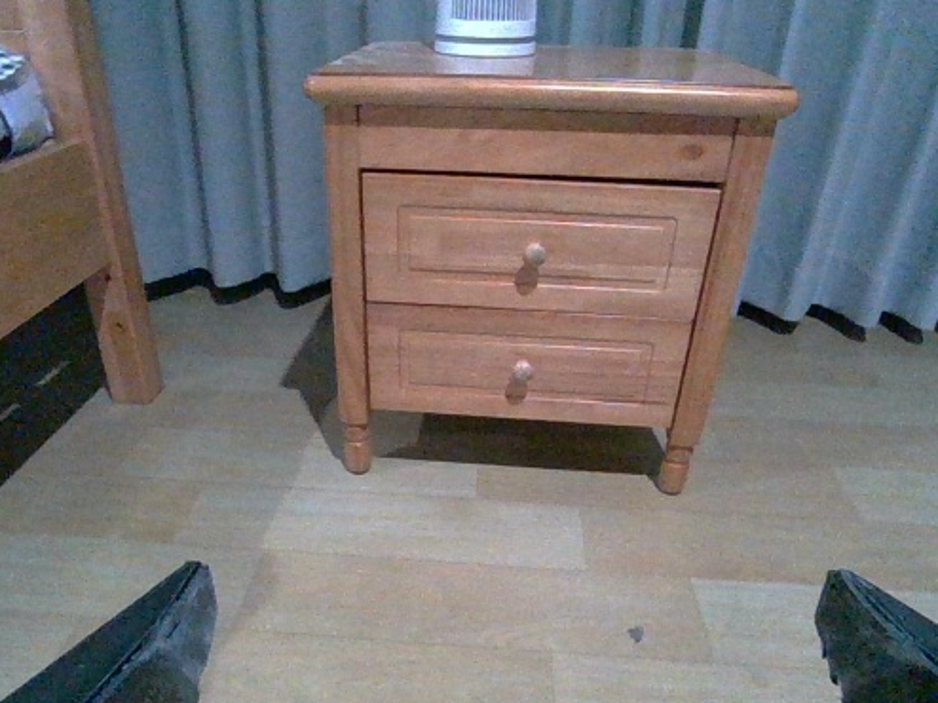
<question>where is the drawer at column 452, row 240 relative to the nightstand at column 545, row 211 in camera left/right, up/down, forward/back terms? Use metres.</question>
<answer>0.096 to the left, then 0.024 down, then 0.022 forward</answer>
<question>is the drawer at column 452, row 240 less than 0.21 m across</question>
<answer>yes</answer>
